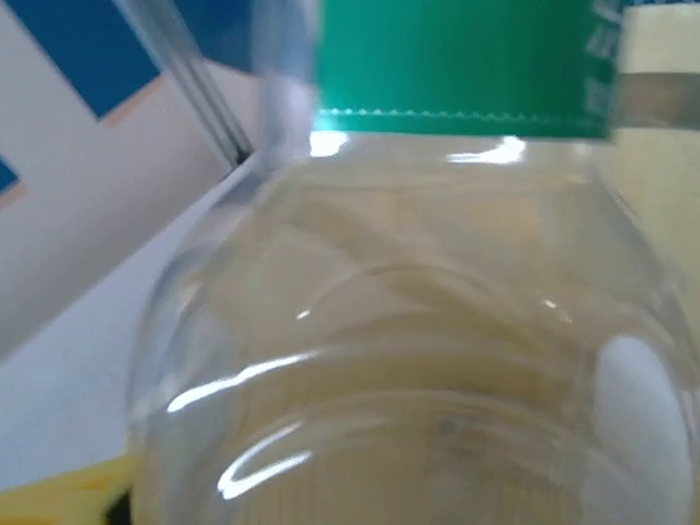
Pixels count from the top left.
(1) which of the point at (52, 519) and the point at (114, 107) does the camera see from farther away
Solution: the point at (114, 107)
(2) How far away from the viewer does the point at (82, 325) sit?
Solution: around 67.7 centimeters
(3) Depth check: which is nearer the camera, the point at (18, 438) or the point at (119, 113)?
Solution: the point at (18, 438)
